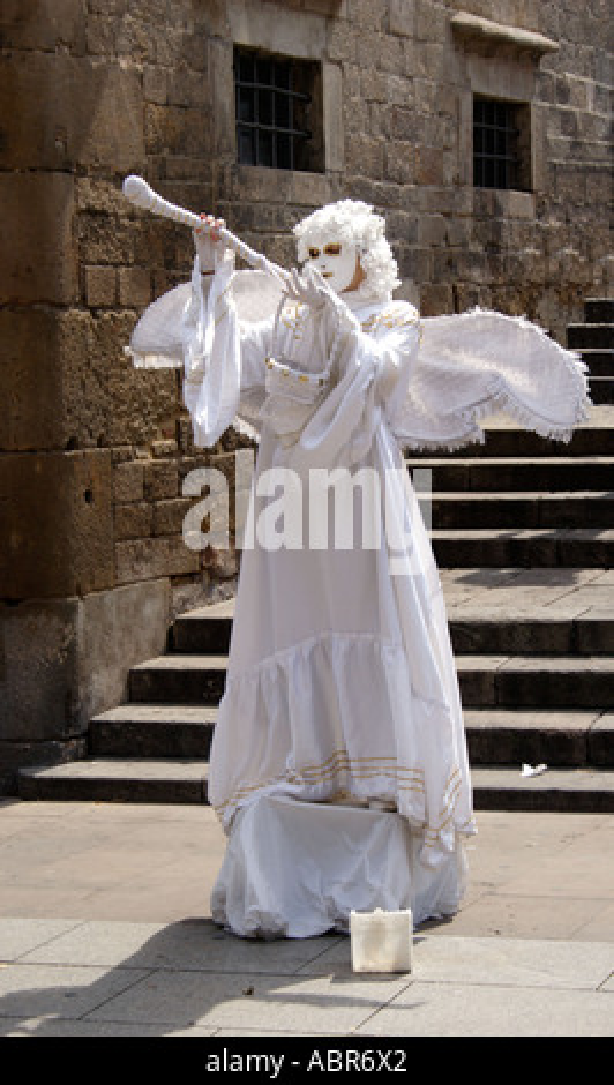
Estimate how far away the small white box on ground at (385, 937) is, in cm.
547.3
